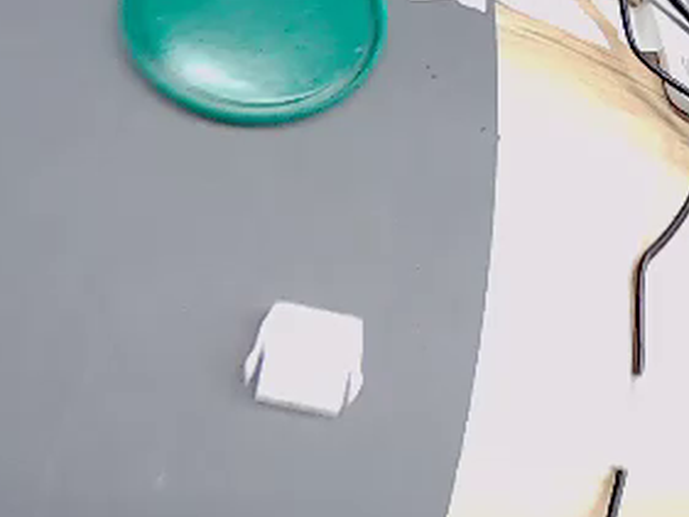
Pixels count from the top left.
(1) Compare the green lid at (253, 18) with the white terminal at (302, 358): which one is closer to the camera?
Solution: The white terminal.
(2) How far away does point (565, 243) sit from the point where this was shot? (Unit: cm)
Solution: About 21.4 centimeters.
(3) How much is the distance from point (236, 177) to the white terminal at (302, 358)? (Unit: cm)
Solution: About 5.6 centimeters.
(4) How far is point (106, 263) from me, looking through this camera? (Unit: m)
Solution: About 0.188 meters.
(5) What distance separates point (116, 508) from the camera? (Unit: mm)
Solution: About 174 millimeters.
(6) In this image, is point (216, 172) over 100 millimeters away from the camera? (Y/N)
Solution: Y.
